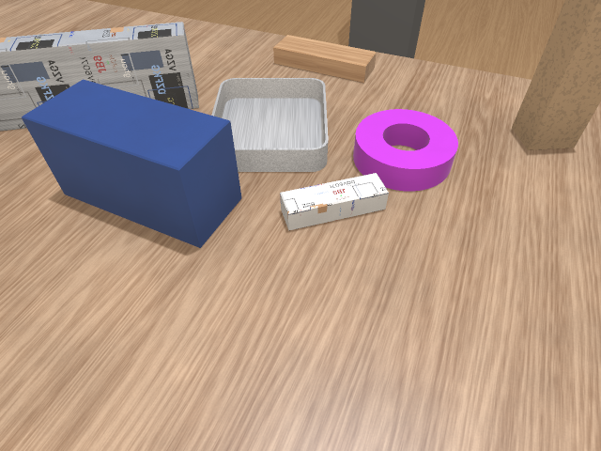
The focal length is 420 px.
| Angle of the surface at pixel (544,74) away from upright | 0 deg |
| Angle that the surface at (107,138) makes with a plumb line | 89 deg |
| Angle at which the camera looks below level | 47 deg |
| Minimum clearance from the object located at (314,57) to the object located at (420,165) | 2.9 inches |
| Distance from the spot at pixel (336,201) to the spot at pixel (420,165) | 2.5 inches |
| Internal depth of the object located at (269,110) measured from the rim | 0.7 inches |
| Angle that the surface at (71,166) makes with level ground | 90 deg |
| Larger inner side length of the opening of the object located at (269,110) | 3.7 inches |
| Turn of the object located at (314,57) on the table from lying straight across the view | 25 deg |
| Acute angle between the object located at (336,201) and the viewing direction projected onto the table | 74 deg |
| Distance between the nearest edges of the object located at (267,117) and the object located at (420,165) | 0.8 inches |
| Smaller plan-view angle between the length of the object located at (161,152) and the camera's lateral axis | 26 deg |
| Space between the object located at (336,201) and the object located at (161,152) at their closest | 1.1 inches |
